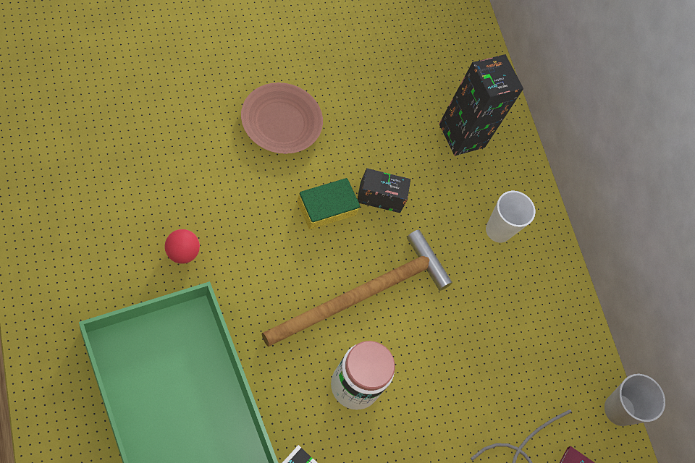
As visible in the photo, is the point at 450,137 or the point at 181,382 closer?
the point at 181,382

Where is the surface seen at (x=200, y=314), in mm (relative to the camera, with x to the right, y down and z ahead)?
(-238, 135, 1524)

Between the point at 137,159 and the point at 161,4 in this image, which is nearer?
the point at 137,159

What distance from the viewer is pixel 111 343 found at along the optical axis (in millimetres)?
1476

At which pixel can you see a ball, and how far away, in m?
(182, 246), 1.512 m

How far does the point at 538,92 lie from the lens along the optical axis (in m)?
2.082

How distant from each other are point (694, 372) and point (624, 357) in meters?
0.226

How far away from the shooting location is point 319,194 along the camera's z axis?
1620mm

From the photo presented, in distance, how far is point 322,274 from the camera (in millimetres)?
1598

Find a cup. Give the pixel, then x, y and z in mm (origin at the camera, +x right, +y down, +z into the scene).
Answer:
(513, 213), at (297, -33, 1678)

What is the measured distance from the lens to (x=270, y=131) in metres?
1.690

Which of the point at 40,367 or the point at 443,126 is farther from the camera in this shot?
the point at 443,126

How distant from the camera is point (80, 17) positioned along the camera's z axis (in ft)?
5.636

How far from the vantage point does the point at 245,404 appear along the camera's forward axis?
4.847 feet

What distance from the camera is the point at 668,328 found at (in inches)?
68.56

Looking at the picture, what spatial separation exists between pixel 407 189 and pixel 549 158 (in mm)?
568

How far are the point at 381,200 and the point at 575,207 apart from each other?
0.558 m

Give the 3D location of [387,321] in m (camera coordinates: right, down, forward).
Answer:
(0.068, 0.152, 1.585)

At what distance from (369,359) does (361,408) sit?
0.121m
